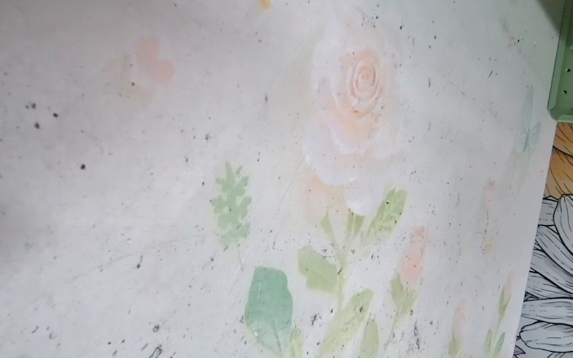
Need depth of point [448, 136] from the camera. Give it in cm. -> 34.7
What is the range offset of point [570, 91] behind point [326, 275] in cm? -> 33.5
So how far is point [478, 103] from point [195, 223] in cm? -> 31.9
